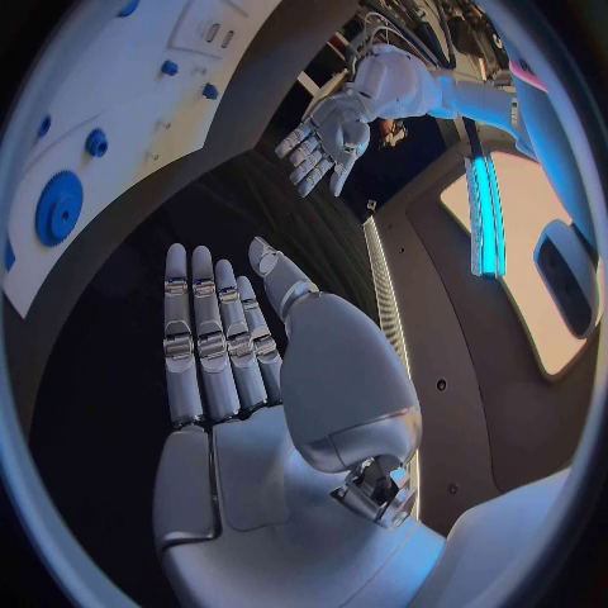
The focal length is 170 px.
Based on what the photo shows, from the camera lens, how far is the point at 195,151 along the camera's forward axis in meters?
0.269

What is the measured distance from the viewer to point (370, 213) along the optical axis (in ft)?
8.834

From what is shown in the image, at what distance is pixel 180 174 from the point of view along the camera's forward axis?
0.895 feet

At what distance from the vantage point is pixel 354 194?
253.2cm

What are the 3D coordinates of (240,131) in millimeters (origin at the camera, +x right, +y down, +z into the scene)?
(-177, -412, 391)

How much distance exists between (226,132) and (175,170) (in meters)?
0.170

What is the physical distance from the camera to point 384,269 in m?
1.880

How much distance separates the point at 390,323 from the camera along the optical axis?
1501mm

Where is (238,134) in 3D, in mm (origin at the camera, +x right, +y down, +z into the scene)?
(-184, -410, 402)

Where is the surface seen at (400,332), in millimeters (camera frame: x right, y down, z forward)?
(929, 213, 1393)

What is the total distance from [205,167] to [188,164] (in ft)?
0.338

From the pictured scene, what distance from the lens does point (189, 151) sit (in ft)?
0.801

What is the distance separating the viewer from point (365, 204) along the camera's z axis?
8.592 ft

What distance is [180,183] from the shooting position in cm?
29.5
